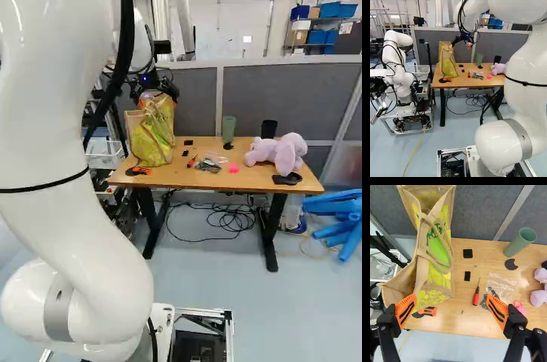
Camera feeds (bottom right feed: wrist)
(1) How far from the camera would you say the red screwdriver seen at column 476, row 296 is?
Solution: 48.4 cm.
(2) In three-dimensional space, how far apart are the green cup seen at column 520, row 242 and the surface at column 442, row 315?
Solution: 55.4 cm.
(3) The surface at column 442, row 315 vs the surface at column 498, row 273: is the first one nearer the camera? (Y/N)
Solution: Y.
(4) Depth estimate for the green cup seen at column 520, row 242, please.
Solution: 47.9 cm.
(5) Is the distance from the camera to the surface at column 400, row 245 greater than the distance to the surface at column 514, row 252? (Y/N)
Solution: Y.
